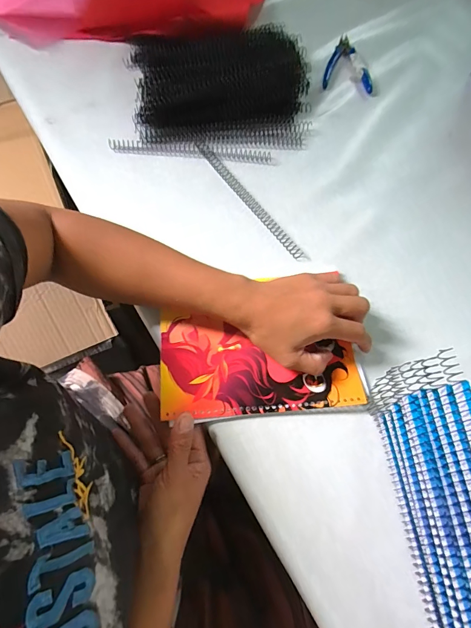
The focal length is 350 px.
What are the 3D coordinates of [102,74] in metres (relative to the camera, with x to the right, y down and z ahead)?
(-0.194, -0.349, 0.502)

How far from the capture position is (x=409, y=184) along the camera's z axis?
1.465 ft

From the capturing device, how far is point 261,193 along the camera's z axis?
1.419 feet

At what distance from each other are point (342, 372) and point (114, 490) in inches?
9.17

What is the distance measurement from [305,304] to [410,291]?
15.3cm

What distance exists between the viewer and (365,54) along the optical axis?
51.4 centimetres

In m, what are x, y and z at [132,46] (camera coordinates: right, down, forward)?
(-0.149, -0.388, 0.501)

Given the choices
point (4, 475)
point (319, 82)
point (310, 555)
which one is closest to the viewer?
point (4, 475)

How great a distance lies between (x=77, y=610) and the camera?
0.664 ft

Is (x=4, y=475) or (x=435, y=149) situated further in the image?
(x=435, y=149)

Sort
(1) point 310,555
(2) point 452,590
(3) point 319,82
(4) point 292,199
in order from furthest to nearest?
1. (3) point 319,82
2. (4) point 292,199
3. (1) point 310,555
4. (2) point 452,590

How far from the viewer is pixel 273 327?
1.045 ft

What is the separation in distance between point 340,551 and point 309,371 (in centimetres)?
15.6

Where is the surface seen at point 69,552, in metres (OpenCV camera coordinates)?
(-0.099, 0.143, 0.206)

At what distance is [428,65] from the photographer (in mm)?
522

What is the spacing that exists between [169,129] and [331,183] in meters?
0.228

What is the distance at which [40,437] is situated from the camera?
0.228 meters

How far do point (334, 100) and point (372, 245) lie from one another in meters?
0.236

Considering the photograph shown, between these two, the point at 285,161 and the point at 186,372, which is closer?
the point at 186,372

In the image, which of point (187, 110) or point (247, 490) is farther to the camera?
point (187, 110)

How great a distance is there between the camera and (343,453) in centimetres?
32.7

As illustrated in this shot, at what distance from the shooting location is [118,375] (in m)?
0.499

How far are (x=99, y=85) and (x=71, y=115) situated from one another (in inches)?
2.44
